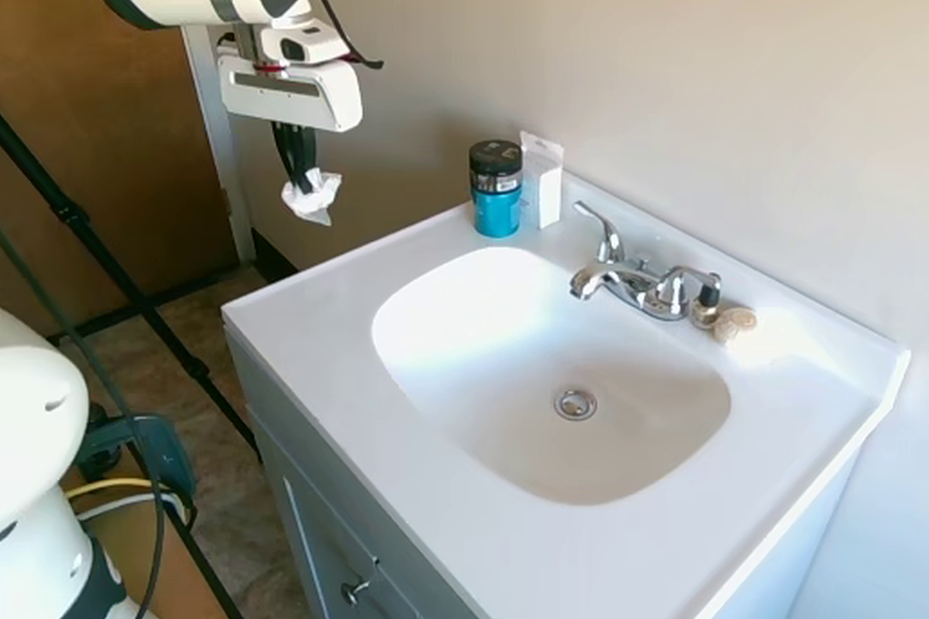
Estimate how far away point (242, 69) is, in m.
0.849
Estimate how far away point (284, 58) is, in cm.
78.3
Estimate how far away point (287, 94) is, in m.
0.829
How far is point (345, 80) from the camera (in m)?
0.806
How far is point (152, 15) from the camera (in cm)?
68.7
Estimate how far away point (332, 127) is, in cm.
81.3
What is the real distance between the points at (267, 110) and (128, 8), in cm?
20.1
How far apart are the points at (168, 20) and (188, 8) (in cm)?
3.1
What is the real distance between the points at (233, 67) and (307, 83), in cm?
12.1
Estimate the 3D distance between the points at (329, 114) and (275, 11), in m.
0.134
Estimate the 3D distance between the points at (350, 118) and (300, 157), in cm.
10.4
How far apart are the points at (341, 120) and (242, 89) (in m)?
0.158
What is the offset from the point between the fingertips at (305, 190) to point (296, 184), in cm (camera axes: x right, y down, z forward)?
-0.7, -0.6, -1.2
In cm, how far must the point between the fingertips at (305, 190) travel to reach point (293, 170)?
3.3
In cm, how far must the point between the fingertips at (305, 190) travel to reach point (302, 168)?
4.0
